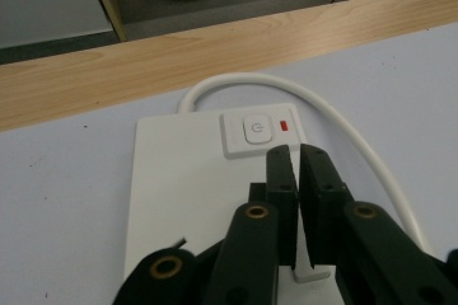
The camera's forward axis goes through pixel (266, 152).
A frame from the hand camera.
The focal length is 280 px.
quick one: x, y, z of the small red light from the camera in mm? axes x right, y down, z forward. (9, -14, 143)
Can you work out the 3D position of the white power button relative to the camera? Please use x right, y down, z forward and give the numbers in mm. (-6, -11, 140)
